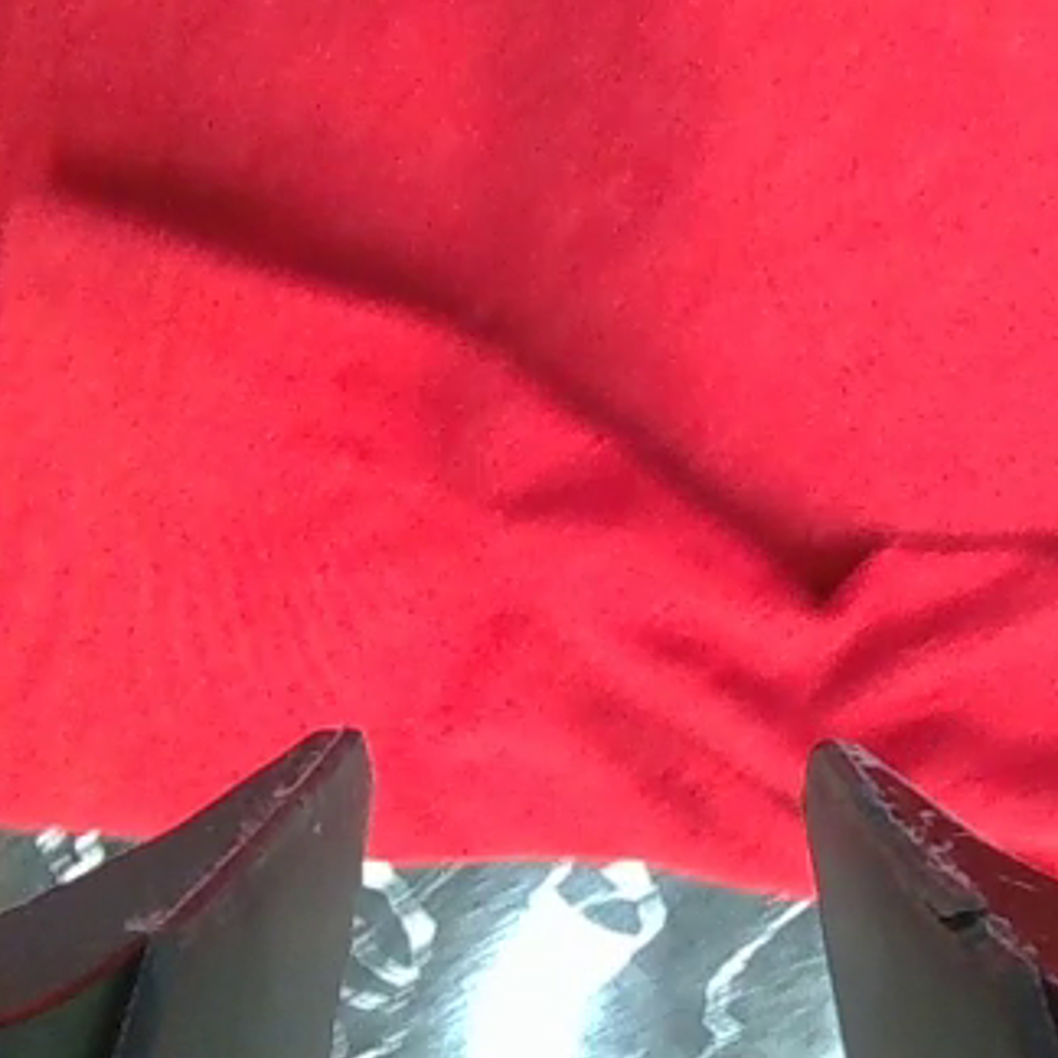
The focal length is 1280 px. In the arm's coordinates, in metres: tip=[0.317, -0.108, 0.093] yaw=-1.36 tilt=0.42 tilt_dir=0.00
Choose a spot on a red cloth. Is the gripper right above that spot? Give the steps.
Red cloth: at (631, 308)
Spot straight below the gripper: (556, 573)
Error right in the image ≈ 0.013 m
Error up in the image ≈ 0.037 m
Image right, in the arm's axes = (cos(yaw), sin(yaw)) = (cos(-1.36), sin(-1.36)) = (0.209, -0.978)
Image up, in the arm's axes = (-sin(yaw), cos(yaw)) = (0.978, 0.209)
Move = error right × image right + error up × image up = 0.013 × (0.209, -0.978) + 0.037 × (0.978, 0.209) = (0.039, -0.005) m
New position = tip + move = (0.317, -0.108) + (0.039, -0.005) = (0.356, -0.113) m
Distance to move = √(0.039² + (-0.005)²) = 0.039 m
Lined up (within 0.02 m)? 0.039 ≥ 0.02, so no
